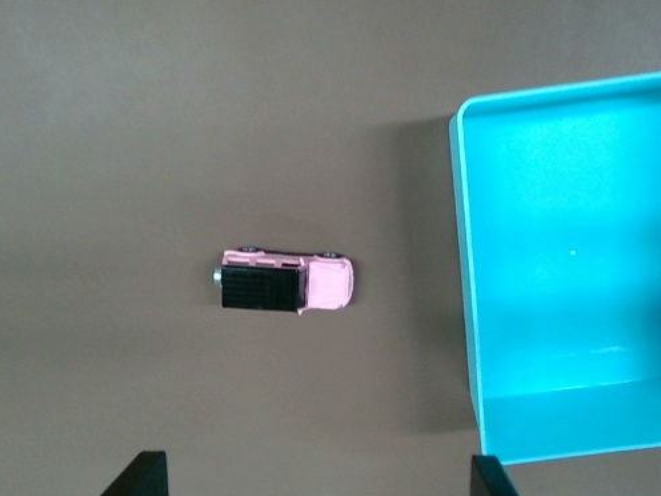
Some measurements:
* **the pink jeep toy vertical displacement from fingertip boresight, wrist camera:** Up: 2.4 centimetres
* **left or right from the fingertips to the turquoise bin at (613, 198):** Right
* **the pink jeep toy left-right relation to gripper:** Left
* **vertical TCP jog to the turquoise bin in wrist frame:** Up: 9.6 centimetres
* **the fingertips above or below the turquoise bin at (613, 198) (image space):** Below
